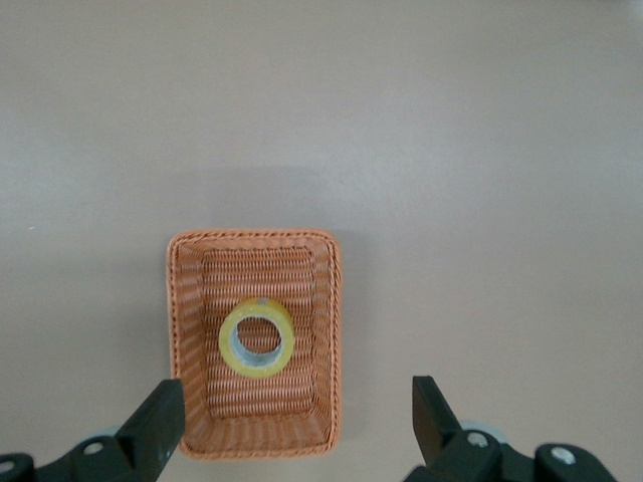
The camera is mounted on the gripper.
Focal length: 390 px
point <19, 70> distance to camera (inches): 22
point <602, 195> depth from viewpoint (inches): 24
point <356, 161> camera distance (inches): 23
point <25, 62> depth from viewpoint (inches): 22
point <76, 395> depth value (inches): 24
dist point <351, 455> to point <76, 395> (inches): 18
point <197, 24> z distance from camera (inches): 22
